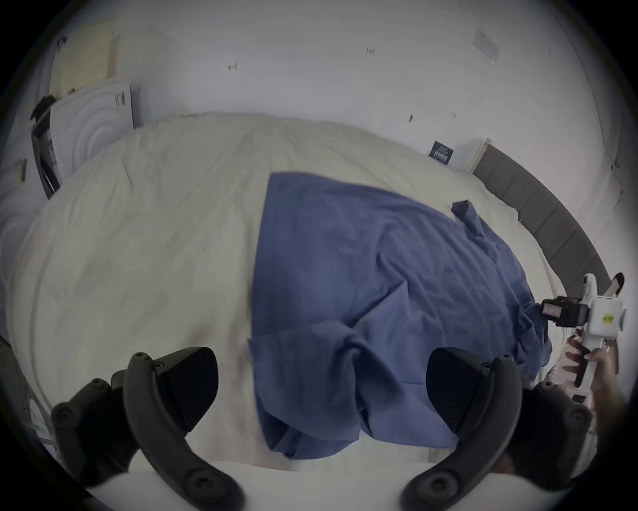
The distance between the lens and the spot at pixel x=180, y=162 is 29.9 centimetres.
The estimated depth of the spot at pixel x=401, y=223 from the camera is 29.6 centimetres.
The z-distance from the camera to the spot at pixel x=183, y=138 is 39.3 centimetres.
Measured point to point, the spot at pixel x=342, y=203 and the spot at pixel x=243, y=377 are 26.7 centimetres apart.
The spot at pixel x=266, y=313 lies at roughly 16.3 centimetres from the camera.
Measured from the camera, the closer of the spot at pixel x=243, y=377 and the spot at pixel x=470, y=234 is the spot at pixel x=243, y=377.
